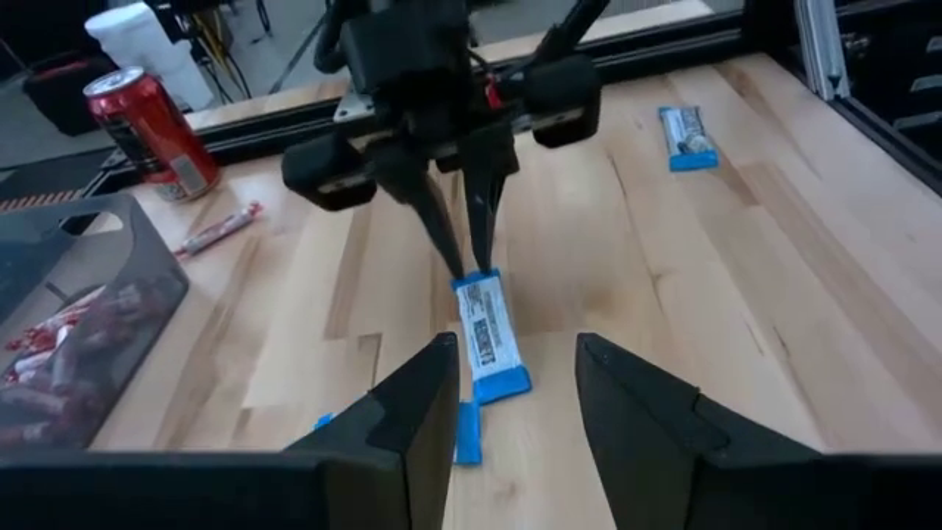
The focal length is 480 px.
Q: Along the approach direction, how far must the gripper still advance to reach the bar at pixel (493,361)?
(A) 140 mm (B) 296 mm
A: (A) 140 mm
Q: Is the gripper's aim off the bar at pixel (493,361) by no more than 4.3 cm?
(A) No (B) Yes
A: (A) No
